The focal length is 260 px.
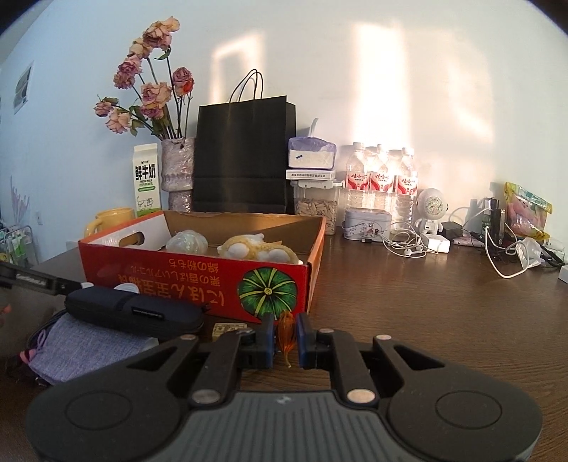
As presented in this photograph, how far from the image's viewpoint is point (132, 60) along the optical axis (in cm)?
43.4

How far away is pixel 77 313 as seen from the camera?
18.6 centimetres

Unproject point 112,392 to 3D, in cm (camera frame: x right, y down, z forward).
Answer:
(-4.3, 3.4, 4.9)

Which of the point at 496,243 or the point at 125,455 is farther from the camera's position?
the point at 496,243

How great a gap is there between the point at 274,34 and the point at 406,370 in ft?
2.79

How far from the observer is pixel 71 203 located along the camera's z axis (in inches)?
38.51

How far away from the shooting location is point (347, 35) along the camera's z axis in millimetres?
527

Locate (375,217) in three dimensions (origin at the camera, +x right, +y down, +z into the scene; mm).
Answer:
(200, -86, 558)

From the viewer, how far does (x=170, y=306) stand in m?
0.22

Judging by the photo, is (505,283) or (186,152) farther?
(186,152)

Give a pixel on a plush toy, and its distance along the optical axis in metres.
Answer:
[256, 251], 0.332 metres

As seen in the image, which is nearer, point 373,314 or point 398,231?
point 373,314

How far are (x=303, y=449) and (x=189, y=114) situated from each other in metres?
0.88

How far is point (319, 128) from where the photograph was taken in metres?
0.64

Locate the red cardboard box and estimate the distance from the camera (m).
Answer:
(199, 281), 0.262 m

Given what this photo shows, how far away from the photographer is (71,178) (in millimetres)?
935

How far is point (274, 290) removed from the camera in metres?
0.25

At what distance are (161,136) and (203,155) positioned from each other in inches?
6.30

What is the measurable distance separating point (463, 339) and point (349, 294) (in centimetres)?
16.0
